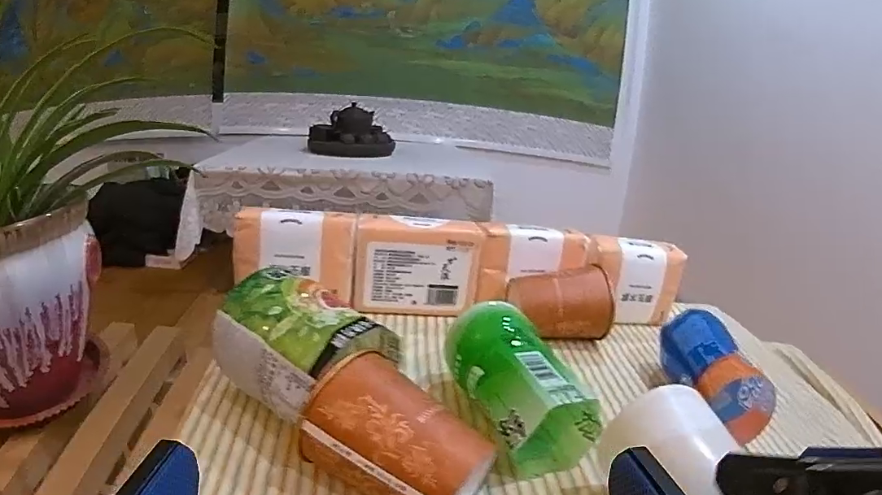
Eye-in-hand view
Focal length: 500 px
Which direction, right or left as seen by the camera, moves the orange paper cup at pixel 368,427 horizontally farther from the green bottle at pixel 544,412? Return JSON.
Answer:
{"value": "left"}
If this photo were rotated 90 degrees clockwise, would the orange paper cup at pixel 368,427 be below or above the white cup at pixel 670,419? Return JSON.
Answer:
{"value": "above"}
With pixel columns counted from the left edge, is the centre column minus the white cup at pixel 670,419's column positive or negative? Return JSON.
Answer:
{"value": "negative"}
